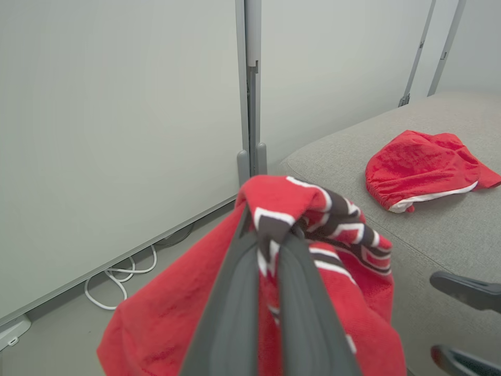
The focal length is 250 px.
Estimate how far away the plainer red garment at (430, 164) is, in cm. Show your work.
True span ≈ 17.8 cm
Edges: (366, 184), (469, 153)
Span in the image = √((469 - 366)² + (184 - 153)²) = 108 px
Depth = focal length × true span / span in the image = 250 × 17.8 / 108 = 41.2 cm
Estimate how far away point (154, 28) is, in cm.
49.6
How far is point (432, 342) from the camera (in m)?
0.366
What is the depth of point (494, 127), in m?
0.646
